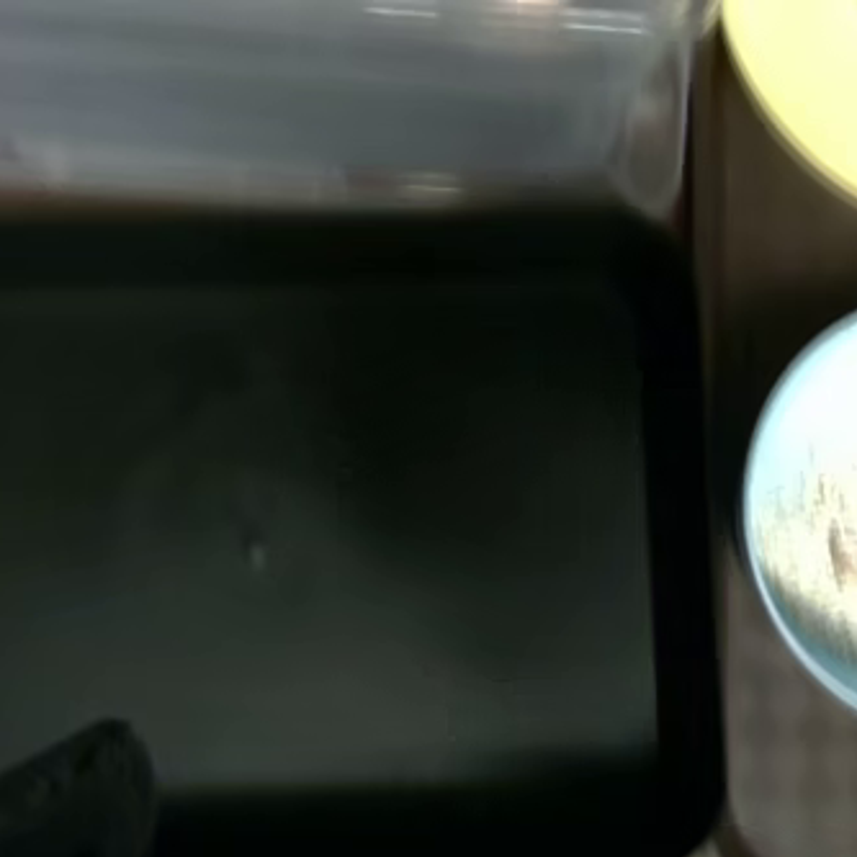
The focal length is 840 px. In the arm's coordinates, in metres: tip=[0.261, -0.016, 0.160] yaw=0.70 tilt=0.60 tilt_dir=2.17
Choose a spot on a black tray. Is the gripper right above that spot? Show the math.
Black tray: pixel (235, 479)
Where the gripper would land: (482, 649)
Gap right in the picture ≈ -0.079 m
Gap up in the picture ≈ 0.051 m
Picture right, in the arm's axes = (cos(yaw), sin(yaw)) = (cos(0.70), sin(0.70)) = (0.765, 0.644)
Picture up, in the arm's axes = (-sin(yaw), cos(yaw)) = (-0.644, 0.765)
Move = gap right × picture right + gap up × picture up = -0.079 × (0.765, 0.644) + 0.051 × (-0.644, 0.765) = (-0.093, -0.012) m
New position = tip + move = (0.261, -0.016) + (-0.093, -0.012) = (0.168, -0.028) m
Length of the move = √((-0.093)² + (-0.012)²) = 0.094 m
Lined up (within 0.02 m)? 0.094 ≥ 0.02, so no
